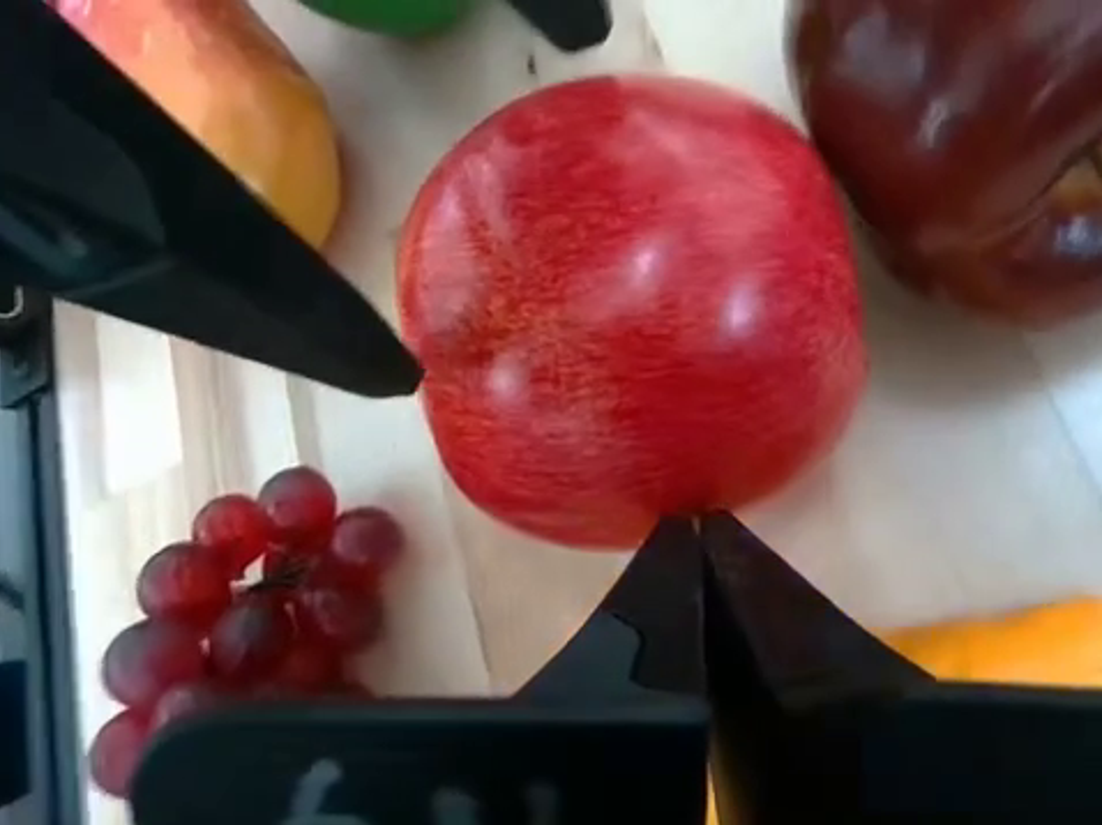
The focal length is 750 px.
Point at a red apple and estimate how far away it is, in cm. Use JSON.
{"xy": [637, 300], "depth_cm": 10.0}
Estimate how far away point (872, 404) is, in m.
0.15
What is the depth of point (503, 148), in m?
0.11
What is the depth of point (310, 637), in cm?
17.2
